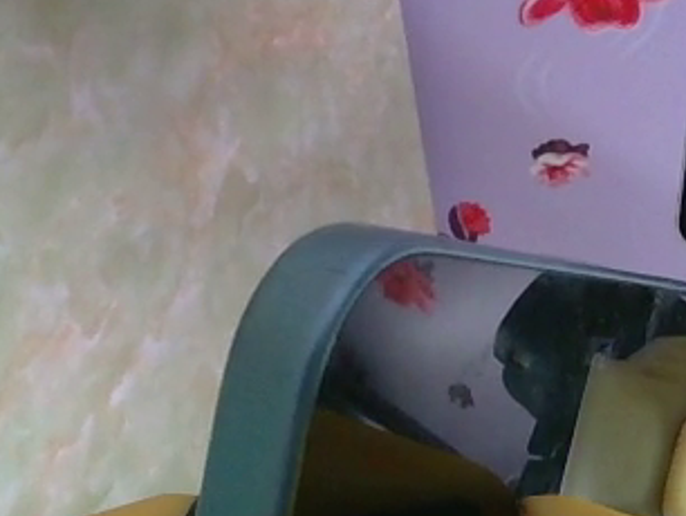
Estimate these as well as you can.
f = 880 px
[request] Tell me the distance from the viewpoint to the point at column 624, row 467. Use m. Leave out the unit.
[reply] 0.154
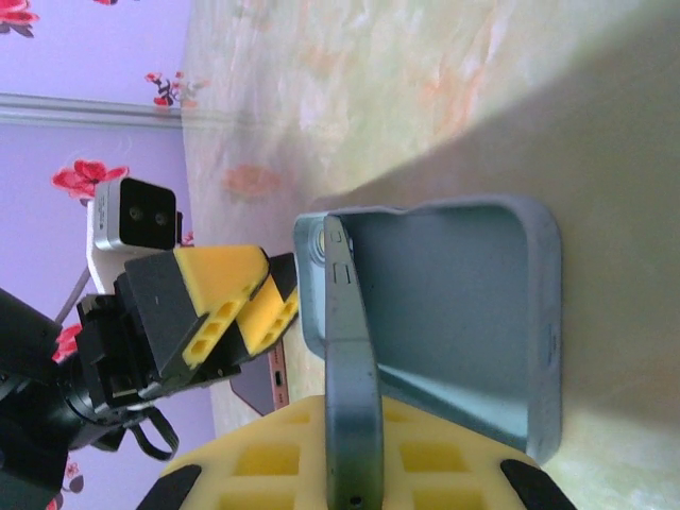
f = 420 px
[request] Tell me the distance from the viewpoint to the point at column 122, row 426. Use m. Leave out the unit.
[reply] 0.262
